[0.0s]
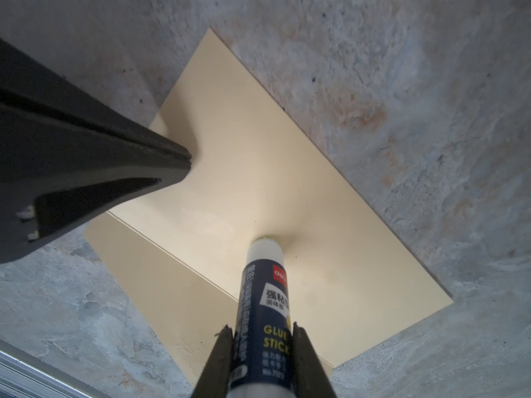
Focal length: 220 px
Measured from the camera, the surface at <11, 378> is 19.8 centimetres away.
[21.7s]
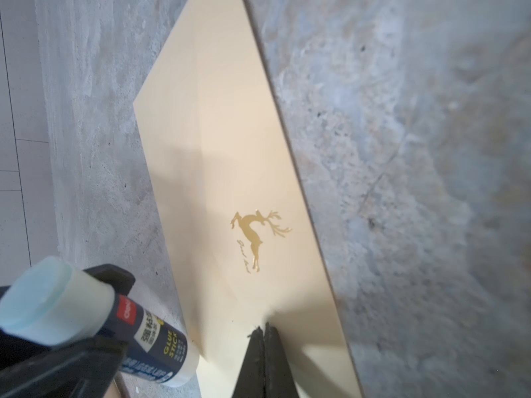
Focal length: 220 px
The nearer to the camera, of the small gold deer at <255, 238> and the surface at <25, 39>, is the small gold deer at <255, 238>.
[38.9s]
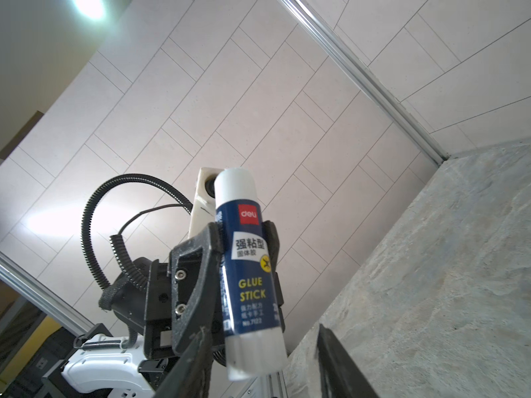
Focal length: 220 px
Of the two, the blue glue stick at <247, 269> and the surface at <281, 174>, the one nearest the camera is the blue glue stick at <247, 269>.
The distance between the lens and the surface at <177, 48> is 66.9 centimetres.
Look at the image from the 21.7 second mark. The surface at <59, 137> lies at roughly 36.8 centimetres from the camera.
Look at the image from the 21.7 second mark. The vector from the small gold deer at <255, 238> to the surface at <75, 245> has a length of 40.6 centimetres.
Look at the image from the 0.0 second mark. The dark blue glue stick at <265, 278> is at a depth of 10.5 centimetres.
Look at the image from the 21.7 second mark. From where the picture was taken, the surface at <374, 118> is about 6.6 centimetres away.
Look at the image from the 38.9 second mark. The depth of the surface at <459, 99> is 53.2 centimetres.
